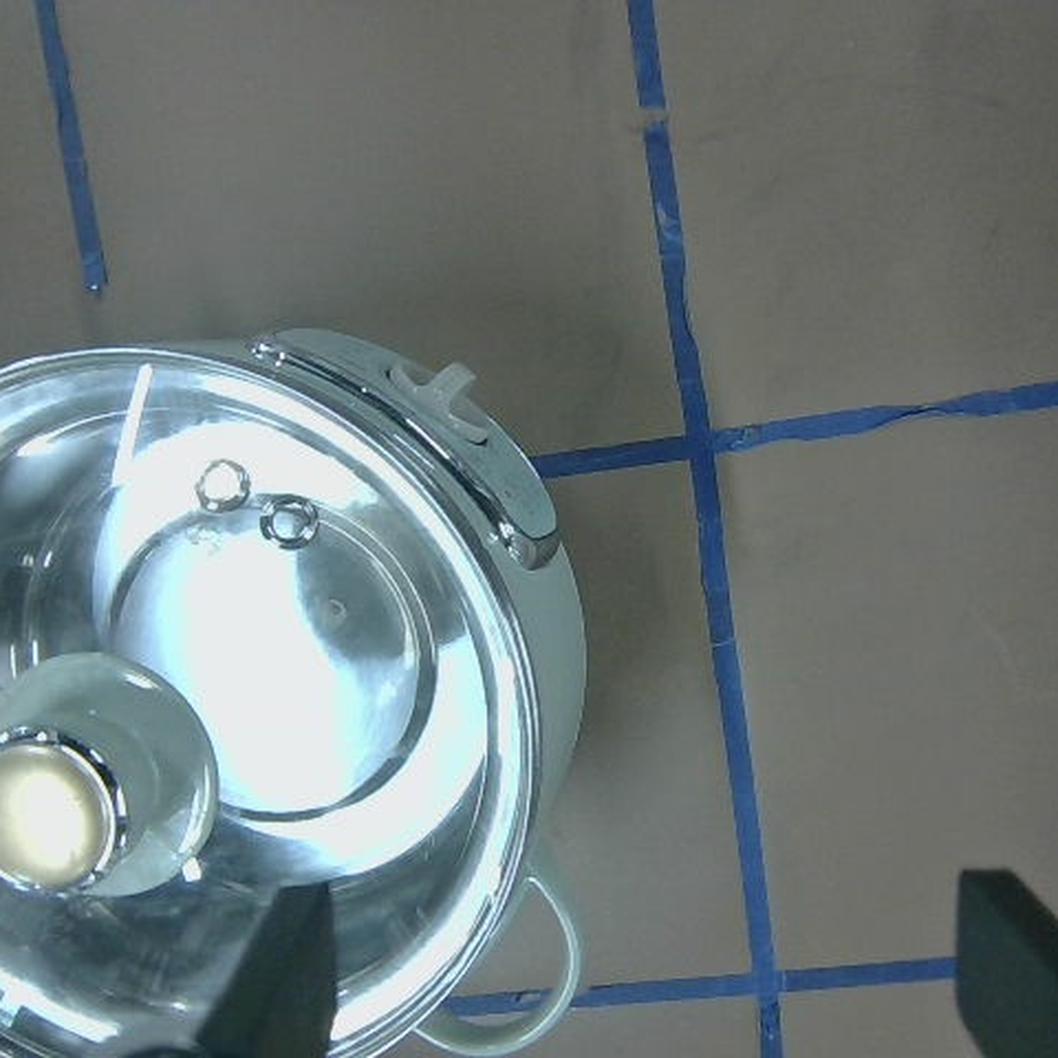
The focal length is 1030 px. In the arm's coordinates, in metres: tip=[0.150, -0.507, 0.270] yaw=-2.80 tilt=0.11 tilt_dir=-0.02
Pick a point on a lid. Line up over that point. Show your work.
Lid: pixel (329, 660)
Spot straight below the gripper: (660, 620)
Error right in the picture: about -0.130 m
Error up in the picture: about -0.009 m
Picture right, in the arm's axes = (cos(yaw), sin(yaw)) = (cos(-2.80), sin(-2.80)) = (-0.942, -0.335)
Picture up, in the arm's axes = (-sin(yaw), cos(yaw)) = (0.335, -0.942)
Move = error right * picture right + error up * picture up = -0.130 * (-0.942, -0.335) + (-0.009) * (0.335, -0.942) = (0.119, 0.052) m
Goal = tip + move = (0.150, -0.507) + (0.119, 0.052) = (0.269, -0.455) m
Distance to move = sqrt(0.119^2 + 0.052^2) = 0.130 m
Lined up to begin with (within 0.02 m)? 0.130 >= 0.02, so no
